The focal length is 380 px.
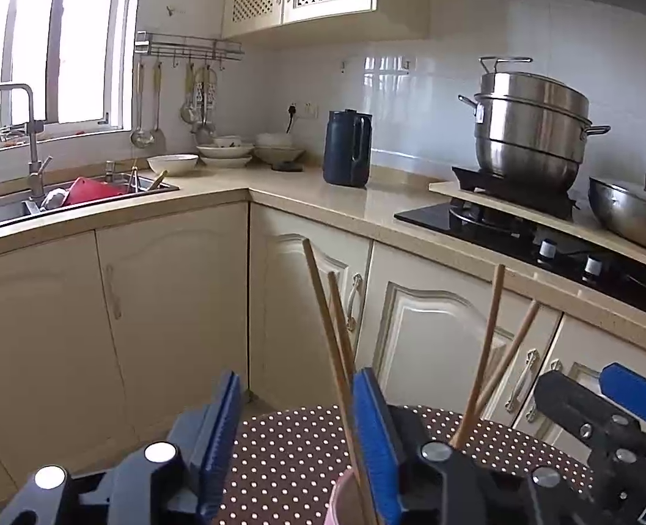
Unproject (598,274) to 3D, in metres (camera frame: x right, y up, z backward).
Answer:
(0.527, -0.014, -0.578)

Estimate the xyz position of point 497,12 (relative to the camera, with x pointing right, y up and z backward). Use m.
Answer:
(0.579, 0.816, -0.928)

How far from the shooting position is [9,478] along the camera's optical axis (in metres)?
0.617

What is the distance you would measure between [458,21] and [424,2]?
0.134 m

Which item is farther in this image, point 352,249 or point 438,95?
point 438,95

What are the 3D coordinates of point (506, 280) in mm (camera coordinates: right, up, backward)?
(320, -27, -597)

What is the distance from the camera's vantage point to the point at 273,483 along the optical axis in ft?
0.946

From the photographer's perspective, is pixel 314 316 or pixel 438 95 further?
pixel 438 95

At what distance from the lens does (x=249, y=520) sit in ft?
0.809

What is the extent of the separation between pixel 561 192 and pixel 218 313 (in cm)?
96.5

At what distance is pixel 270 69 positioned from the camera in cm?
156.8

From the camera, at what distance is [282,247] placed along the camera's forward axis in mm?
984

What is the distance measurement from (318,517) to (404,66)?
137.4 centimetres

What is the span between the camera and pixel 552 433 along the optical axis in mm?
575

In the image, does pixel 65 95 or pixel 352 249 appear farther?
pixel 65 95

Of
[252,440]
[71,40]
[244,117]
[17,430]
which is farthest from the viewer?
[244,117]

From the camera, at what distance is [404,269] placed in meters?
0.750

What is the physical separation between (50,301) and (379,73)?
51.62 inches

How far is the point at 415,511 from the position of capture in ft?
0.214

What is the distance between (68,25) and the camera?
0.946 meters

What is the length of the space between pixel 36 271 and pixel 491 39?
141.8 centimetres

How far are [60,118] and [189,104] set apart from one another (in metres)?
0.524

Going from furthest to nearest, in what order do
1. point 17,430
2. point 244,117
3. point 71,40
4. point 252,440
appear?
point 244,117 > point 71,40 > point 17,430 > point 252,440
